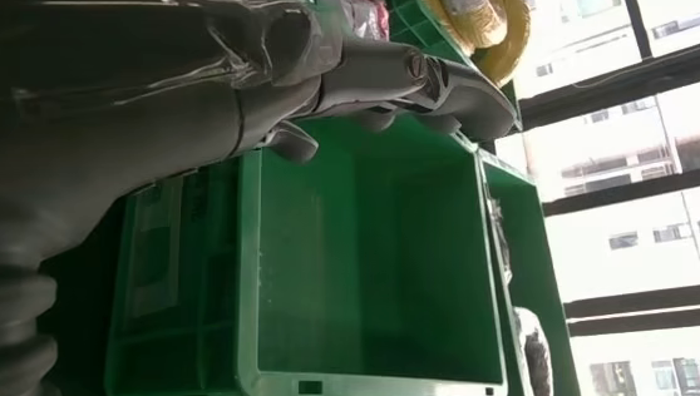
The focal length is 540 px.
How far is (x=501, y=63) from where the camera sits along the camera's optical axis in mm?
805

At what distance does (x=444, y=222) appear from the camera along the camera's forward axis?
63.4cm

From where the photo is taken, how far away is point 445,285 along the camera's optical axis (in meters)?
0.610

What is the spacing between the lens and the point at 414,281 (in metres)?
0.633

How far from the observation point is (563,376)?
77.3cm

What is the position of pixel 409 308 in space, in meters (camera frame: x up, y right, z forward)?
(-0.128, 0.069, 0.628)

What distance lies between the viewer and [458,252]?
61.2 centimetres

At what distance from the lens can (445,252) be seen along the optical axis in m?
0.621

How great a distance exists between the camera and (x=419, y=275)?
0.632m

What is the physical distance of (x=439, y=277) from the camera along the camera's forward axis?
61.6 centimetres
